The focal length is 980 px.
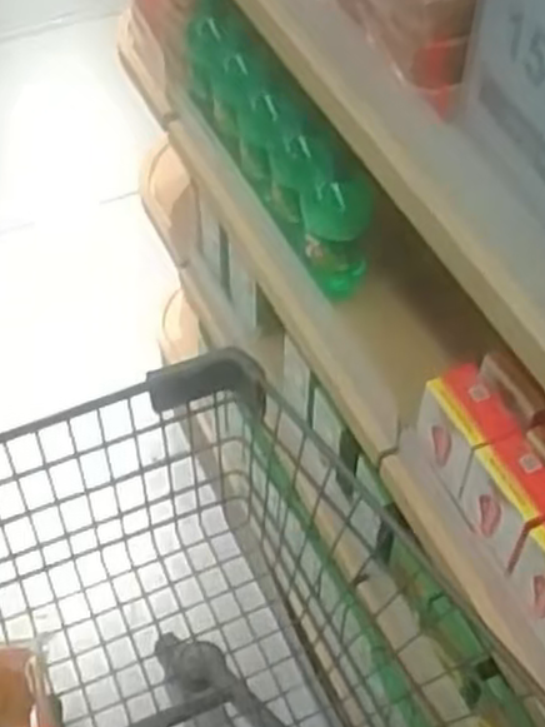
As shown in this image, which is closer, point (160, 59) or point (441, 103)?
point (441, 103)

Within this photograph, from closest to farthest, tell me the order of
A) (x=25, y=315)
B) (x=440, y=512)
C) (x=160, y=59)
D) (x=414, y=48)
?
(x=414, y=48) < (x=440, y=512) < (x=160, y=59) < (x=25, y=315)

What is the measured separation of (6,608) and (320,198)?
46.7 centimetres

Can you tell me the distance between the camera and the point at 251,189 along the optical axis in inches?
38.38

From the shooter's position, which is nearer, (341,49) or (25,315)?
(341,49)

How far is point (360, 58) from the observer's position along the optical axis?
2.113 feet

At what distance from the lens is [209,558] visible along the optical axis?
955mm

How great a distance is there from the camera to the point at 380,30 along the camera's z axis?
2.039ft

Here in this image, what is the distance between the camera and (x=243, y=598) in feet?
3.072

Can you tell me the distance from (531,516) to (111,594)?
446 mm

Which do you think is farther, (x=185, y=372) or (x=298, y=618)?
(x=298, y=618)

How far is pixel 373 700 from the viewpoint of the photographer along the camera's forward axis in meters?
0.854

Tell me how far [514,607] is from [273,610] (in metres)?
0.302

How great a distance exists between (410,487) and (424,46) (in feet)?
1.149

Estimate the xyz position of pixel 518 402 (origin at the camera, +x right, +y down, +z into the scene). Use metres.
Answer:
(0.186, 0.029, 0.735)

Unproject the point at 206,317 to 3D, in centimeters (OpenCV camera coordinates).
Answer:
(-8.7, -6.1, 129.9)

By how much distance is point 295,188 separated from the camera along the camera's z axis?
2.877ft

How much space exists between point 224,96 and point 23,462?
42.4 cm

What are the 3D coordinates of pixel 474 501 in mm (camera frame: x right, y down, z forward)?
(146, 99, 703)

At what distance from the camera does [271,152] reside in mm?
920

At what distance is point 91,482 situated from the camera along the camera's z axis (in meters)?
0.852

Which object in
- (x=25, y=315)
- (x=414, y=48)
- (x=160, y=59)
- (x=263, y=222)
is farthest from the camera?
(x=25, y=315)

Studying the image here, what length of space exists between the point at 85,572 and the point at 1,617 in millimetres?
84
